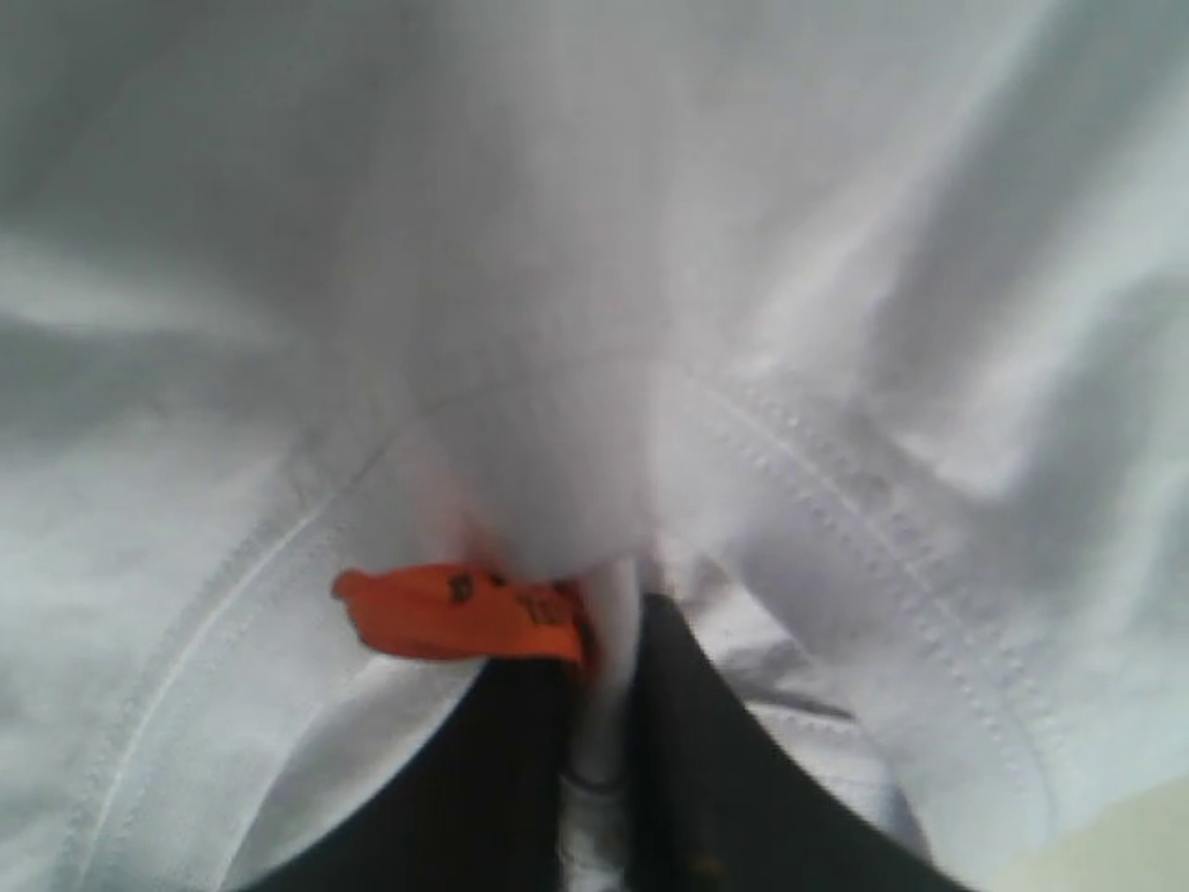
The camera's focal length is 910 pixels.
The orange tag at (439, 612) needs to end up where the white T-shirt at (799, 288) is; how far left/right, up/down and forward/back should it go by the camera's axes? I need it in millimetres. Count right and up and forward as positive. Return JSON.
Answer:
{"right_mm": 43, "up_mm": 38, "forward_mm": 3}
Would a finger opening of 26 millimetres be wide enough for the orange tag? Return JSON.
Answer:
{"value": true}
